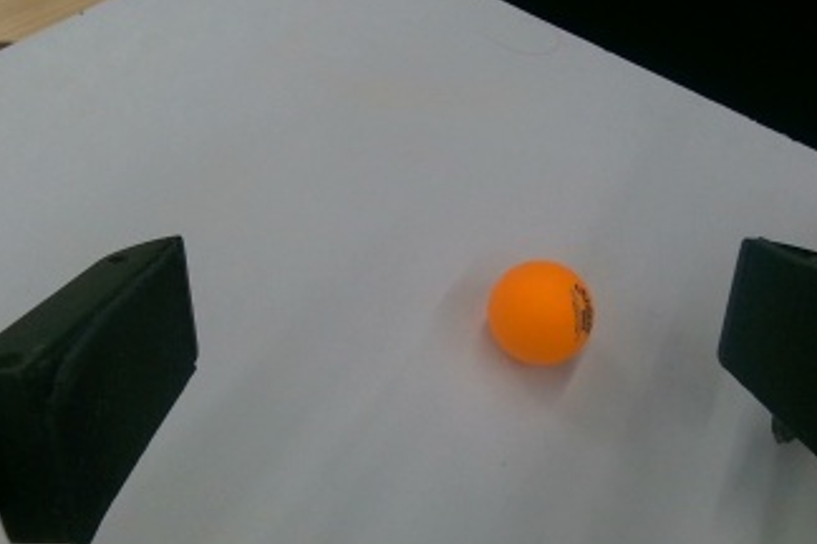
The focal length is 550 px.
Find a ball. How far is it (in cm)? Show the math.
Position in the image: (540, 313)
Edges: (487, 313), (591, 313)
Span in the image = 591 − 487 = 104 px
Real span ≈ 3.7 cm
Distance from the camera = focal length × real span ÷ span in the image = 550 × 3.7 ÷ 104 = 19.6 cm
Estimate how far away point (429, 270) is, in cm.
23.9
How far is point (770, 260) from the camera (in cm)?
8.5
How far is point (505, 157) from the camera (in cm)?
28.7
